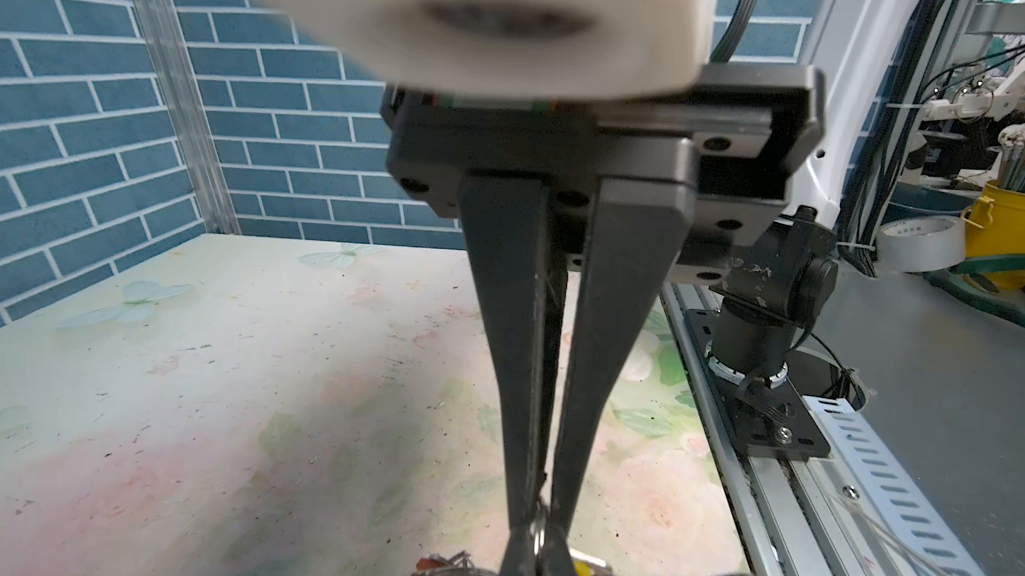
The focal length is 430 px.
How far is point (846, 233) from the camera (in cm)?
63.0
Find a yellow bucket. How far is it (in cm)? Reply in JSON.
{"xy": [1015, 223], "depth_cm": 55.2}
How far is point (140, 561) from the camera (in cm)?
24.8
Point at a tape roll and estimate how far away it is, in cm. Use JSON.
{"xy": [918, 244], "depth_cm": 58.2}
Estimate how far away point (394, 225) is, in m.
0.711
